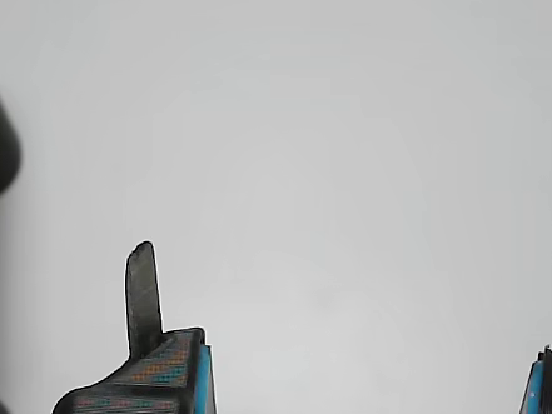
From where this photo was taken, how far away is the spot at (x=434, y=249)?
315 mm
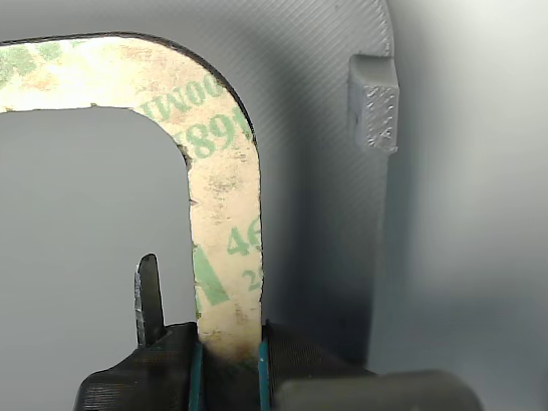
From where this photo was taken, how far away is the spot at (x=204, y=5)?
132 mm
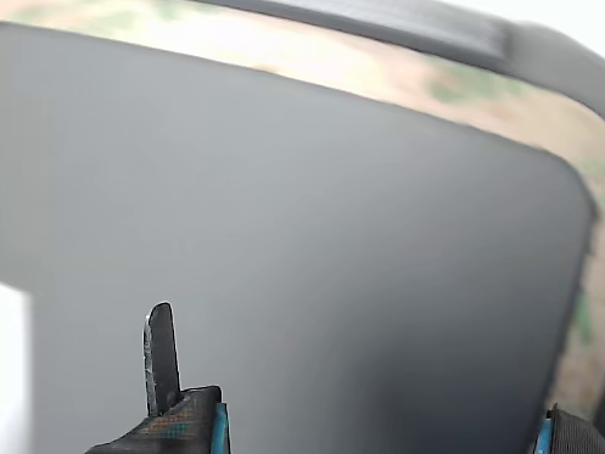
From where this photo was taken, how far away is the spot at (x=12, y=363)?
208 mm
